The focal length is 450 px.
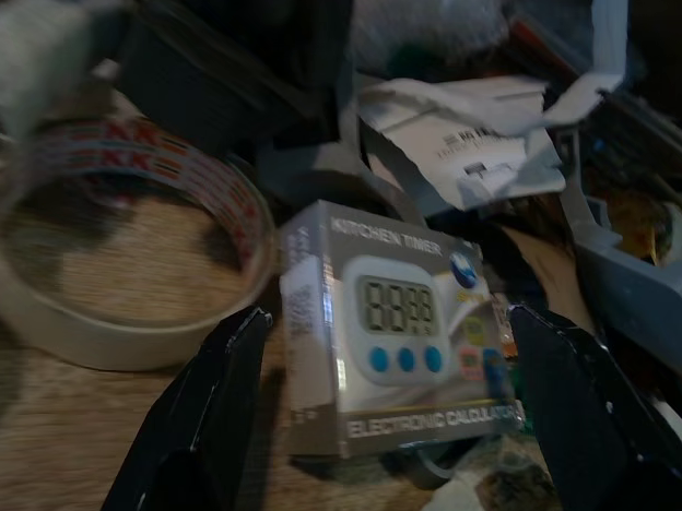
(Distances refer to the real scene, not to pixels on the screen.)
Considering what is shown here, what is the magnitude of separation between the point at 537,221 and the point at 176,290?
16.7cm

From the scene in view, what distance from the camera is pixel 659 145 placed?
253mm

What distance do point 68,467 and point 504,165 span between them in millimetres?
176

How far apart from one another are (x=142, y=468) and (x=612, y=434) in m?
0.07

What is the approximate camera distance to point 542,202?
219 mm

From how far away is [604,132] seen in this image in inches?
11.11

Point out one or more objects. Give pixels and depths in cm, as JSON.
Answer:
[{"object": "grey kitchen timer box", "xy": [398, 335], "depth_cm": 13.7}]

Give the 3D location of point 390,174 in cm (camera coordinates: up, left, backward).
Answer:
(3.6, -2.2, -19.5)

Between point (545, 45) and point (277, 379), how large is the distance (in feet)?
0.75

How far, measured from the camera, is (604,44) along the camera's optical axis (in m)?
0.20

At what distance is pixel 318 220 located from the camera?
0.14 m

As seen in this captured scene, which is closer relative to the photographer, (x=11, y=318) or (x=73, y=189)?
(x=11, y=318)

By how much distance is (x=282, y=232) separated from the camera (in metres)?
0.15

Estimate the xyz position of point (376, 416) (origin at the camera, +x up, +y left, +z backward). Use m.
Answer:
(-0.044, -0.010, -0.121)

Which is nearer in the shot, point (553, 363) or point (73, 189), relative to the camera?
point (553, 363)

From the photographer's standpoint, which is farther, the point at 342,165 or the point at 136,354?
the point at 342,165

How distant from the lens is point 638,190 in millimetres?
310

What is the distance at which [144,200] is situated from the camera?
0.17 m
